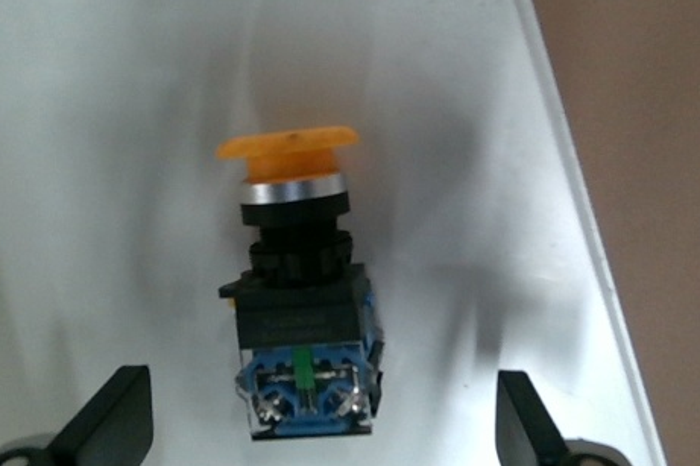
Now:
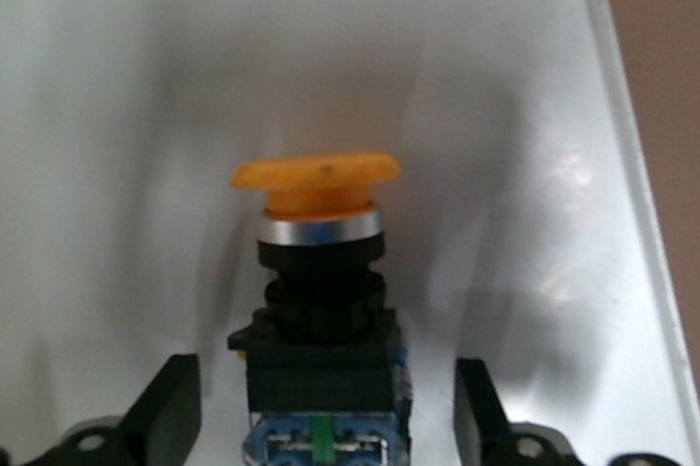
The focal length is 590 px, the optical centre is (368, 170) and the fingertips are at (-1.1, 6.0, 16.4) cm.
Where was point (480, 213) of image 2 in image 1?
[433, 181]
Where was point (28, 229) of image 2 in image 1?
[45, 219]
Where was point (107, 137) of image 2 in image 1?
[112, 130]
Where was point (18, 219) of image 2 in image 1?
[37, 210]
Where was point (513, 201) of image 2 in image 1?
[461, 165]
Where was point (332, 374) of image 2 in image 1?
[308, 311]
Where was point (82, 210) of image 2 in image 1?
[93, 196]
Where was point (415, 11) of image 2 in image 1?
[367, 6]
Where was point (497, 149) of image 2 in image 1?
[443, 123]
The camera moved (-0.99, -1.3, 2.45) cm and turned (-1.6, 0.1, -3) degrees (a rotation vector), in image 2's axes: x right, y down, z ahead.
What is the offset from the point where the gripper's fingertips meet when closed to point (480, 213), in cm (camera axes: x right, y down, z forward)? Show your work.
Same point in image 1: (433, 181)
Lens distortion: small
Corrected for the turn = (433, 181) rotated by (1.6, -0.1, 3) degrees = (432, 168)
Shift in x = 432 - 480 = -48 px
Pixels from centre = 432 - 368 = 64 px
Depth = (focal length × move right - pixels from centre × move ahead) / shift = (590 × (-0.99) - 64 × 2.45) / (-48) = (-584.1 - 156.8) / (-48) = -740.9 / (-48) = 15.4 cm
Right of the camera = (x - centre x) × depth / focal length = (480 - 368) × 15.4 / 590 = 2.9 cm
Down from the camera = (y - centre y) × depth / focal length = (213 - 170) × 15.4 / 590 = 1.1 cm
Offset = (right, down, depth) - fingertips = (2.9, 1.1, 15.4) - (-1.1, 6.0, 16.4) = (4.0, -4.9, -1.0) cm
Would closing now pinch that exact spot? no
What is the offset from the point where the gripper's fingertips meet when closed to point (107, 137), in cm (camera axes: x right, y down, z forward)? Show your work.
Same point in image 1: (112, 130)
Lens distortion: small
Corrected for the turn = (112, 130) rotated by (1.6, -0.1, 3) degrees = (113, 100)
Shift in y = 100 - 137 = -37 px
Pixels from centre = 100 - 170 = -70 px
Depth = (focal length × move down - pixels from centre × move ahead) / shift = (590 × (-1.3) - (-70) × 2.45) / (-37) = (-767 - (-171.5)) / (-37) = -595.5 / (-37) = 16.1 cm
Right of the camera = (x - centre x) × depth / focal length = (107 - 368) × 16.1 / 590 = -7.1 cm
Down from the camera = (y - centre y) × depth / focal length = (137 - 170) × 16.1 / 590 = -0.9 cm
Offset = (right, down, depth) - fingertips = (-7.1, -0.9, 16.1) - (-1.1, 6.0, 16.4) = (-6.0, -6.9, -0.3) cm
Would closing now pinch that exact spot? no
